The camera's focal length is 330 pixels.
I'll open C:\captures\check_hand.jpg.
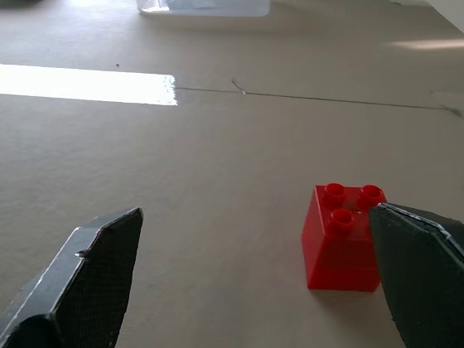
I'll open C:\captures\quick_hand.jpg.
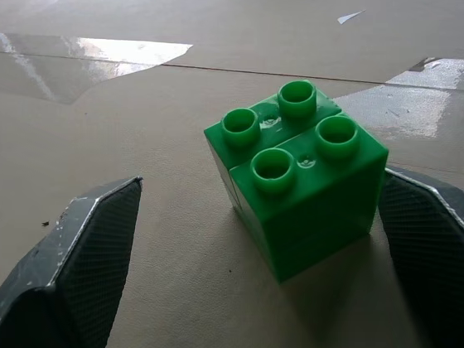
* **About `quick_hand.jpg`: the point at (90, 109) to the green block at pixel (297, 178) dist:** 15 centimeters
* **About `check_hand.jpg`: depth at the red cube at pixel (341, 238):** 12 centimeters
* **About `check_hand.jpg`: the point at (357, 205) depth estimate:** 14 centimeters
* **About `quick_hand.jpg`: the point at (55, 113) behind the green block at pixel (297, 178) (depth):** 12 centimeters
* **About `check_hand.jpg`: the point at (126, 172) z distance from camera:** 19 centimeters
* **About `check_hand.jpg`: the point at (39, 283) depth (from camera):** 6 centimeters
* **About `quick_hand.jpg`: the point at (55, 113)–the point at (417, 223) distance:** 20 centimeters
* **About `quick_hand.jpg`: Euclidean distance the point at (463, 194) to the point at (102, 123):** 16 centimeters
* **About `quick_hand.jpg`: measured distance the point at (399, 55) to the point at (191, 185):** 12 centimeters
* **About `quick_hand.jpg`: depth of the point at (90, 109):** 19 centimeters
